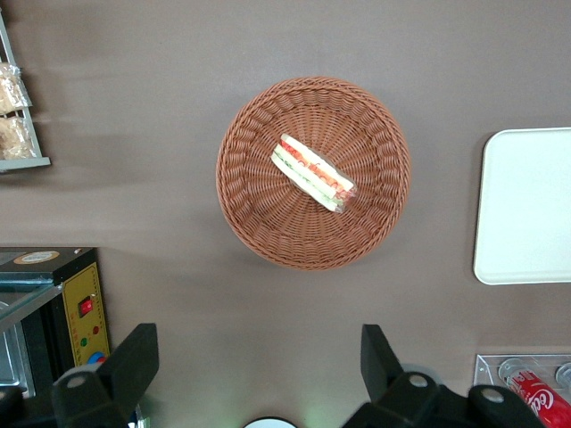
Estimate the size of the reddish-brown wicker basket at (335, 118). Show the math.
True span ≈ 29.0 cm
Opposite edges: (313, 77), (313, 269)
Span in the image = 269 - 77 = 192 px
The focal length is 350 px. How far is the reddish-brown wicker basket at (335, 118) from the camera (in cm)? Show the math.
Distance = focal length × true span / span in the image = 350 × 29.0 / 192 = 52.9 cm
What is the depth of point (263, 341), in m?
0.650
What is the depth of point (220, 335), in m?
0.649
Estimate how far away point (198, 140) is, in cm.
56.5
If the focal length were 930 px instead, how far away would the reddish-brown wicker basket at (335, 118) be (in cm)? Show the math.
Distance = focal length × true span / span in the image = 930 × 29.0 / 192 = 140.5 cm
